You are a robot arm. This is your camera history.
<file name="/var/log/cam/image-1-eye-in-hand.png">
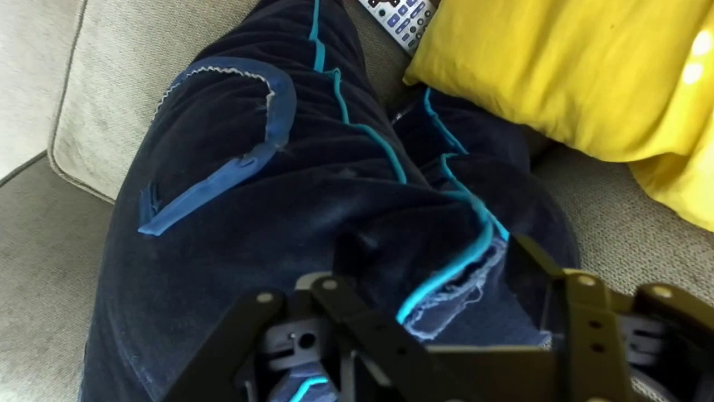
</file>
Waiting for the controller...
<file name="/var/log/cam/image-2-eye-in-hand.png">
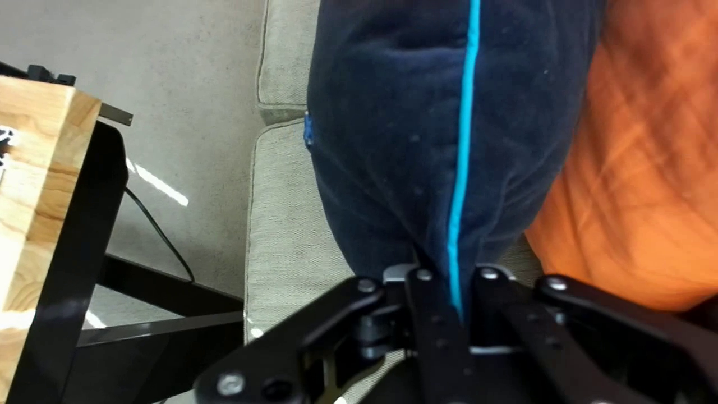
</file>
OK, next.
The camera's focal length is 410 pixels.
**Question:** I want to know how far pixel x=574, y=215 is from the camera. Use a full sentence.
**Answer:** The camera is separated from pixel x=574, y=215 by 33.6 cm.

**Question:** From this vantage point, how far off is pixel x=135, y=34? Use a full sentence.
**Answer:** Pixel x=135, y=34 sits 122.5 cm from the camera.

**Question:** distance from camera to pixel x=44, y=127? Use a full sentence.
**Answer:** Looking through the camera, pixel x=44, y=127 is about 35.7 cm away.

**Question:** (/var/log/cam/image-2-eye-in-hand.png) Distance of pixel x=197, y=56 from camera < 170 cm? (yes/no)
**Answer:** yes

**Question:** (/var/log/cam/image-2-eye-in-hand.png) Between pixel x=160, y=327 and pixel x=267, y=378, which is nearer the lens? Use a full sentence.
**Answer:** Between pixel x=160, y=327 and pixel x=267, y=378, the nearer to the camera turns out to be pixel x=267, y=378.

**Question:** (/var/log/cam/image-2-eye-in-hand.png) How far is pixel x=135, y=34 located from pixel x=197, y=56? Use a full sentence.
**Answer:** A string stretched from pixel x=135, y=34 to pixel x=197, y=56 would measure 24.0 cm.

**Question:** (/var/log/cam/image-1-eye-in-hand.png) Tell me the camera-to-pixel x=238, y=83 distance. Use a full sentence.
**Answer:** Pixel x=238, y=83 lies at roughly 26.3 cm from the camera.

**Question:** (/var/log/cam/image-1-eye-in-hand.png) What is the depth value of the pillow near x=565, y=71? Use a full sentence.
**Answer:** The pillow near x=565, y=71 sits 29.8 cm from the camera.

